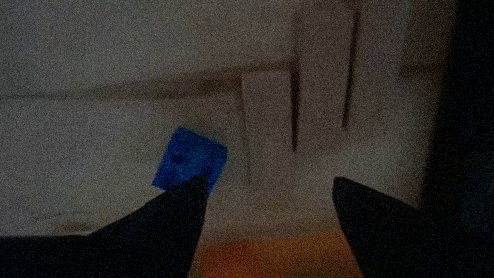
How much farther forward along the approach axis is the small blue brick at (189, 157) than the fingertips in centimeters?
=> 3 centimeters along the approach axis.
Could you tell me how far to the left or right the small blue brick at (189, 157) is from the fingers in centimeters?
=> Looks like 4 centimeters left.
